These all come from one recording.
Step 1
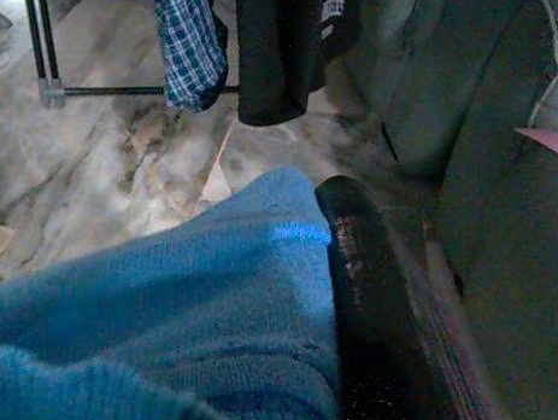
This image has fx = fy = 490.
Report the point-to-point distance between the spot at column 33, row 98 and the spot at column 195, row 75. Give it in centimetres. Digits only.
74.7
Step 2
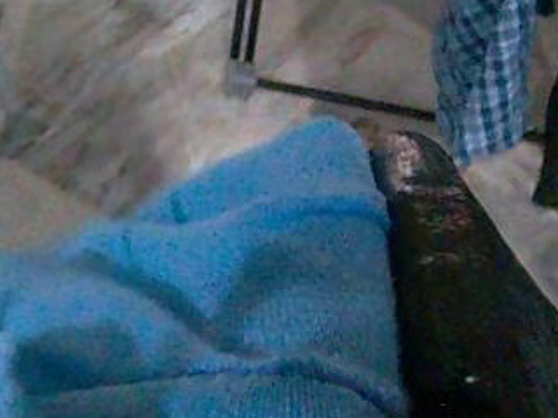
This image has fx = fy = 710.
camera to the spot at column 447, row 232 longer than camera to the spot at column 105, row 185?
No
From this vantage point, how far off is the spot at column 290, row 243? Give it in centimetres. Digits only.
7.4
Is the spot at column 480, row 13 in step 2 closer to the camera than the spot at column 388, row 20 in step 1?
Yes
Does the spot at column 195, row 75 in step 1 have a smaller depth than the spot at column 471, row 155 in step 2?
Yes
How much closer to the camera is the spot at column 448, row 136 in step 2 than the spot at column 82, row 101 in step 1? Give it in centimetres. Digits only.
33.9
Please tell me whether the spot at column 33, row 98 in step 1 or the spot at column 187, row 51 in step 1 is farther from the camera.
spot at column 33, row 98 in step 1
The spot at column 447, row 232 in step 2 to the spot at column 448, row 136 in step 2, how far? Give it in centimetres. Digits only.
77.2
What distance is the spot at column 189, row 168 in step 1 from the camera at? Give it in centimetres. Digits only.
105.4
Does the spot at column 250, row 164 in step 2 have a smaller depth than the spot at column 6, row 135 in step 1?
Yes
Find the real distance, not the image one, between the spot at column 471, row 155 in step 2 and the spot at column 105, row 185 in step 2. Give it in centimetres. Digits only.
56.7
